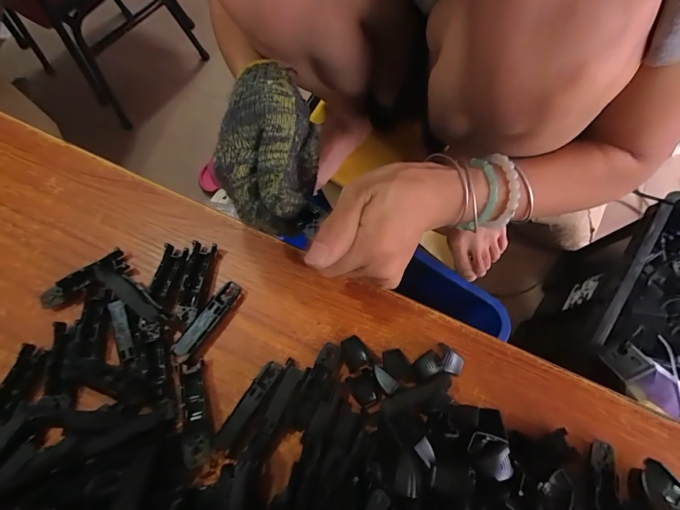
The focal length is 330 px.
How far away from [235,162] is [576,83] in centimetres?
19.1

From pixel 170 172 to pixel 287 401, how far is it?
3.211 ft

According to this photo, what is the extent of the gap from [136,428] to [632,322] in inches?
26.32

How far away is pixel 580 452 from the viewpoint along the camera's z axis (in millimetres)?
220

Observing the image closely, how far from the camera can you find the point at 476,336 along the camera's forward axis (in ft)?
0.818

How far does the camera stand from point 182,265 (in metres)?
0.259

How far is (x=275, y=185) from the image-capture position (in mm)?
204

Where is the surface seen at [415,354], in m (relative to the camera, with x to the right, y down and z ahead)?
(0.056, 0.073, 0.246)

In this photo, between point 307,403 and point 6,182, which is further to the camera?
point 6,182

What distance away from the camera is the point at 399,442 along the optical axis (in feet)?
0.667

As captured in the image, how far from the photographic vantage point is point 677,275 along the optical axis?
60.7 cm

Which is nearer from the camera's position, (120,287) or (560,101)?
(560,101)

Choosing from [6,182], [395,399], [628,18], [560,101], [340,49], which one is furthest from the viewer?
[6,182]

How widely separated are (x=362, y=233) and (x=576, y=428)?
0.658 feet

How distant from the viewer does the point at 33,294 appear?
258 mm

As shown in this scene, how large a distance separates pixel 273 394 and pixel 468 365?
0.141 metres

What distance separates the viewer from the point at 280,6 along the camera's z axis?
8.16 inches

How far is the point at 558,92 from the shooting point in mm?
174

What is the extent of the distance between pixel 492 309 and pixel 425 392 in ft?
1.221

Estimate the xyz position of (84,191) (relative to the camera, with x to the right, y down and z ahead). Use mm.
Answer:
(-220, -54, 287)

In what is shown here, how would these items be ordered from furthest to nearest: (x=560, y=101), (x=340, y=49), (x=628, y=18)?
(x=340, y=49) → (x=560, y=101) → (x=628, y=18)

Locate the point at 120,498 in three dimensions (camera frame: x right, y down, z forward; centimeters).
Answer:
(-12.2, 13.5, 18.5)

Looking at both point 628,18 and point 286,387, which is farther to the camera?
point 286,387
